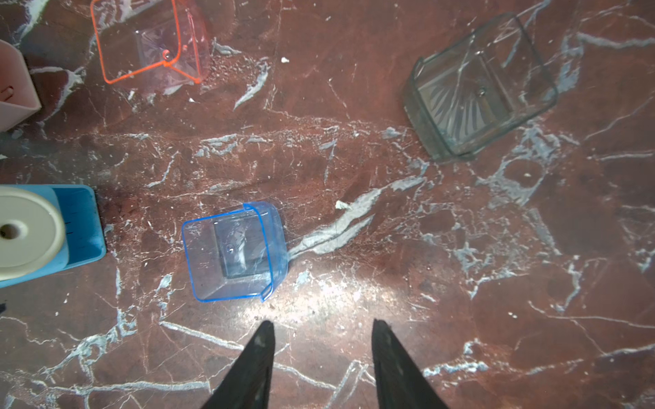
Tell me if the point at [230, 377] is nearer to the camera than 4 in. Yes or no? yes
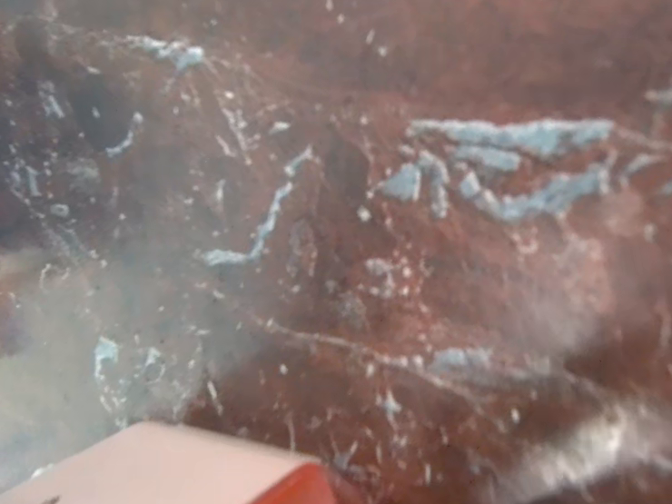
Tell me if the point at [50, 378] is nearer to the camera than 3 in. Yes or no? no
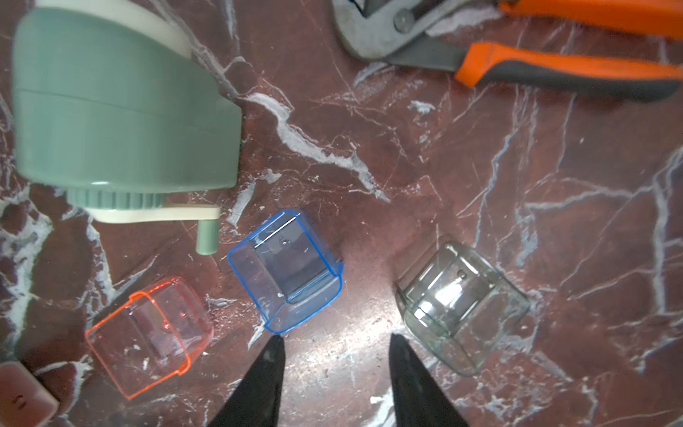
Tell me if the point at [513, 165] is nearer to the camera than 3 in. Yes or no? no
